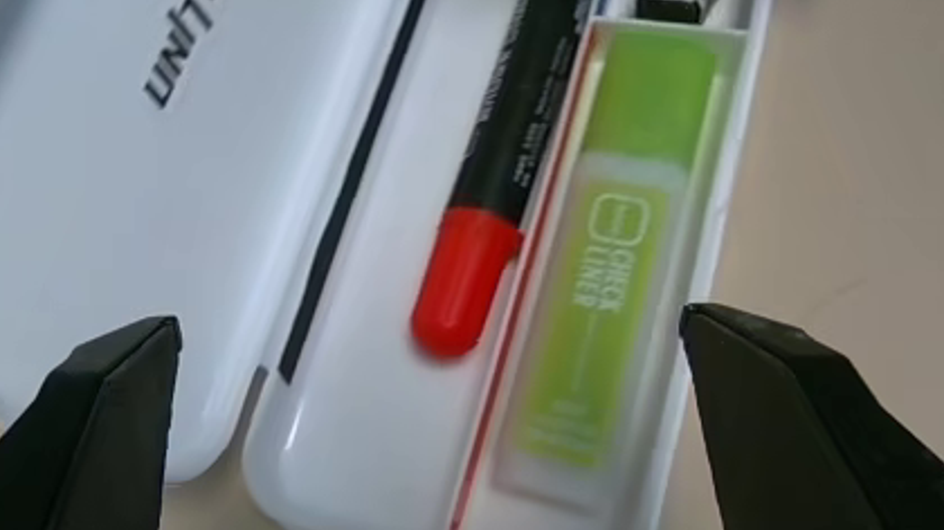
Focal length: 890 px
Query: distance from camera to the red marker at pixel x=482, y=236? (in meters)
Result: I'd estimate 0.197 m.
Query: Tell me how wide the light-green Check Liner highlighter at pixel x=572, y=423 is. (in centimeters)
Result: Just about 2.4 cm.
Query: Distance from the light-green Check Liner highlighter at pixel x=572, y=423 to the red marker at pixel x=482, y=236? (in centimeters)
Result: 4.5 cm or so.
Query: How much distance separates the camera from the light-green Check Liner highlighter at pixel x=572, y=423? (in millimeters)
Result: I'd say 179 mm.
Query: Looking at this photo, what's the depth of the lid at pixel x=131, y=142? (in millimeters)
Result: It's 177 mm away.
